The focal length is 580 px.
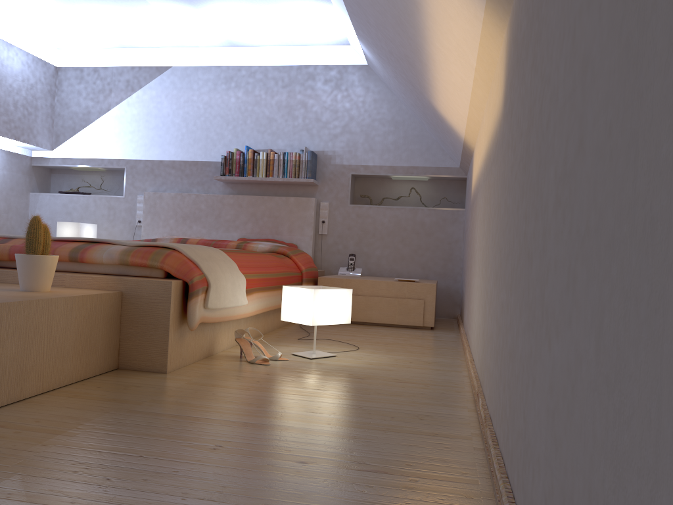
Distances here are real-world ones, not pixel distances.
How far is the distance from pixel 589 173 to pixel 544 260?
0.94 feet

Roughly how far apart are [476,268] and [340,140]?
2.74 m

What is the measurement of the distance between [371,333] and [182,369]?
65.2 inches

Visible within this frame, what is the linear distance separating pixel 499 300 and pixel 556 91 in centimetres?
83

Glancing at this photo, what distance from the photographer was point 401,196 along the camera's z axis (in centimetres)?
527

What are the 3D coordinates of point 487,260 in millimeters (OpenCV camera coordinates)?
(548, 27, 2108)

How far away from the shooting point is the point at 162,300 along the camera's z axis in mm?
2264

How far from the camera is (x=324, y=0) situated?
171 inches

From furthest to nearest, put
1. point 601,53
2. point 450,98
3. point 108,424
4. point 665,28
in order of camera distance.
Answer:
point 450,98
point 108,424
point 601,53
point 665,28

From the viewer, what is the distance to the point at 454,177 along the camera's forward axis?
5048 millimetres

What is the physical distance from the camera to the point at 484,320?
2.11 meters

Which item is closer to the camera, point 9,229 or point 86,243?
point 86,243

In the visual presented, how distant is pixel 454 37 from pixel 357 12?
1.61 metres

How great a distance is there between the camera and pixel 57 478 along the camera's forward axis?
1.21 m

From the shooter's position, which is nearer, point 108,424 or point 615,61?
point 615,61

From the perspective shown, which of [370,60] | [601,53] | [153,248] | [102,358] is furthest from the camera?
[370,60]

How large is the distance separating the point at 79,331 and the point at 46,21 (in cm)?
410

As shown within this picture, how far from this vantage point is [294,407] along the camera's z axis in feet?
6.11

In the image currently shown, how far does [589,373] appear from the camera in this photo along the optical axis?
61cm

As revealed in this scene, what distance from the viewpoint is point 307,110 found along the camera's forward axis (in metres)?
5.29

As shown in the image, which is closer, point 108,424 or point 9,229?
point 108,424

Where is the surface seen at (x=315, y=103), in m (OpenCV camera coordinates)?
(-0.19, -1.35, 5.28)

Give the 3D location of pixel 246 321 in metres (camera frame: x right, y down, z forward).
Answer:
(-0.49, 0.37, 3.14)
